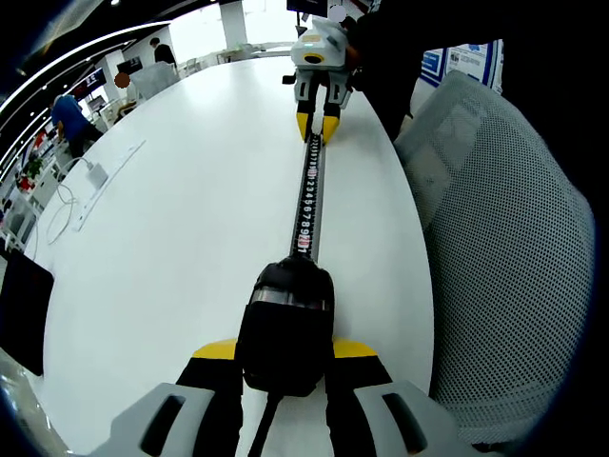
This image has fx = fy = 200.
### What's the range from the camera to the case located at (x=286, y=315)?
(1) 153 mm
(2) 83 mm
2

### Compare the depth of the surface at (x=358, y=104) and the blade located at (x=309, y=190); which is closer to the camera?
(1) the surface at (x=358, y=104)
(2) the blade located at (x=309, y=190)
2

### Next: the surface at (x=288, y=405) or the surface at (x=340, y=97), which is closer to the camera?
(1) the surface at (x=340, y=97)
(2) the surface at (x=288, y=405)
2

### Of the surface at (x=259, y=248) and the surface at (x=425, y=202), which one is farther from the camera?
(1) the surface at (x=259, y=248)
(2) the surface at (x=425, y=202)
2

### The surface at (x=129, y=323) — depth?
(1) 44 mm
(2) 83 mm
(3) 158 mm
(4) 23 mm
3

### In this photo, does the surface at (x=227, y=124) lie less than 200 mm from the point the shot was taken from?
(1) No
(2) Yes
1

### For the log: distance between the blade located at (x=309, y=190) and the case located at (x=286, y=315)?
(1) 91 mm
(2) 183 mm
2

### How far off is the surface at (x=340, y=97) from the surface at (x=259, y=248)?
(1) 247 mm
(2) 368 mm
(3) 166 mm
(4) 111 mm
1

